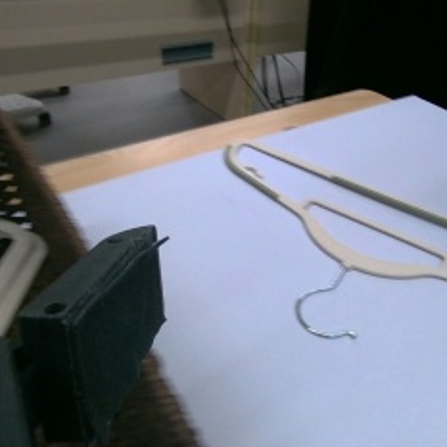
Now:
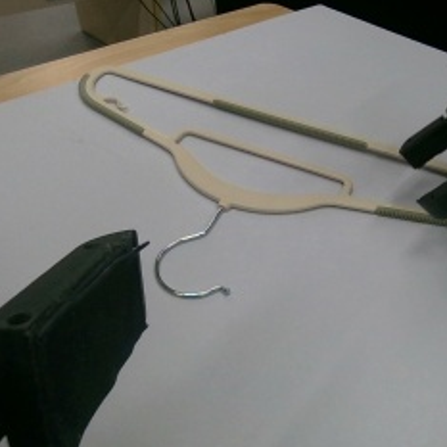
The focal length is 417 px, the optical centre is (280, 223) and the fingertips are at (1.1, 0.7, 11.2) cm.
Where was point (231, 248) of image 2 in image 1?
[354, 301]
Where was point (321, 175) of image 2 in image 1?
[424, 249]
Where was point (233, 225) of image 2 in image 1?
[355, 283]
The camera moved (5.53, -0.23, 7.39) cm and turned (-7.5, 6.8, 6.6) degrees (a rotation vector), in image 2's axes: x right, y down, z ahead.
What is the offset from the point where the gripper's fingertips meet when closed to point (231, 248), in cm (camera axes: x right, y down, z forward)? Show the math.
Match in image 1: (354, 301)
Lens distortion: small
With the camera's turn undone = (354, 301) rotated by (7.5, -6.8, -6.6) degrees = (308, 239)
Disparity in x = 308 - 231 = 77 px
Pixels from centre = 308 - 280 = 28 px
Depth = (focal length × move right - pixels from centre × move ahead) / disparity = (417 × 5.53 - 28 × 7.39) / 77 = (2306.01 - 206.92) / 77 = 2099.09 / 77 = 27.3 cm
Right of the camera = (x - centre x) × depth / focal length = (231 - 280) × 27.3 / 417 = -3.2 cm
Down from the camera = (y - centre y) × depth / focal length = (248 - 223) × 27.3 / 417 = 1.6 cm
Offset = (right, down, depth) - fingertips = (-3.2, 1.6, 27.3) - (1.1, 0.7, 11.2) = (-4.3, 0.9, 16.1) cm
If I closed now, would that point be between the fingertips? no
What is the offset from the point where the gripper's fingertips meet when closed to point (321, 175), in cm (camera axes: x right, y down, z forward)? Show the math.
Match in image 1: (424, 249)
Lens distortion: small
With the camera's turn undone = (424, 249) rotated by (7.5, -6.8, -6.6) degrees = (370, 181)
Disparity in x = 370 - 321 = 49 px
Pixels from centre = 370 - 280 = 90 px
Depth = (focal length × move right - pixels from centre × move ahead) / disparity = (417 × 5.53 - 90 × 7.39) / 49 = (2306.01 - 665.1) / 49 = 1640.91 / 49 = 33.5 cm
Right of the camera = (x - centre x) × depth / focal length = (321 - 280) × 33.5 / 417 = 3.3 cm
Down from the camera = (y - centre y) × depth / focal length = (175 - 223) × 33.5 / 417 = -3.9 cm
Offset = (right, down, depth) - fingertips = (3.3, -3.9, 33.5) - (1.1, 0.7, 11.2) = (2.2, -4.6, 22.3) cm
If I closed now, would that point be between the fingertips? no
